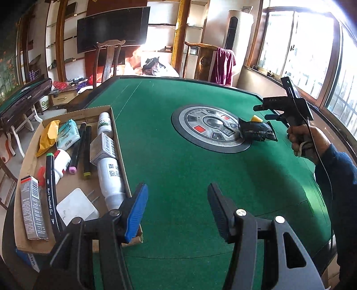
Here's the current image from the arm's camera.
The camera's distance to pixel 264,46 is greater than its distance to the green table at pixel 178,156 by 1051 mm.
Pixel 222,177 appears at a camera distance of 235 mm.
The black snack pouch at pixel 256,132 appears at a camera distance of 315 mm.
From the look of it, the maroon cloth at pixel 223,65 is 1070 mm from the camera.
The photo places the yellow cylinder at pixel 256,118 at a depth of 357 mm.
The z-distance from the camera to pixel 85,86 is 1620 mm.
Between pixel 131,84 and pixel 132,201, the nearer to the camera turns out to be pixel 132,201.
